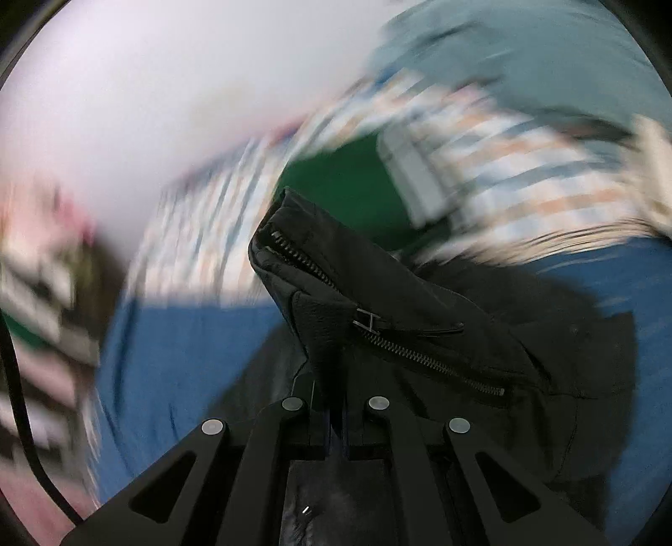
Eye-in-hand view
> Estimate depth: point x=503, y=200.
22.7 centimeters
> What's the camera depth reading for point x=121, y=232?
101.2 centimeters
> What distance is point x=531, y=377 from the camera at?
14.0 centimeters
> is point x=132, y=198 further away than 55 centimeters from cam
yes
> If I'm looking through this camera, how far away is point x=255, y=116?
72.5 centimeters
